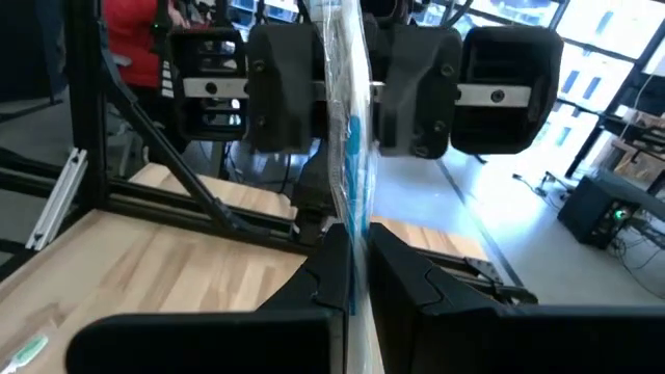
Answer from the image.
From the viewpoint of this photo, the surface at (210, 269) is 0.508 m away.
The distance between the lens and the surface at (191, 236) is 0.558 m.
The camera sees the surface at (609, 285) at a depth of 2.295 m.
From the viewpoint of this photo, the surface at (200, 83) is 0.161 m away.
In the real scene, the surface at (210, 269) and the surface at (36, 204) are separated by 0.301 m, point to point.
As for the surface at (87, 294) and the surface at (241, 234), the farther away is the surface at (241, 234).
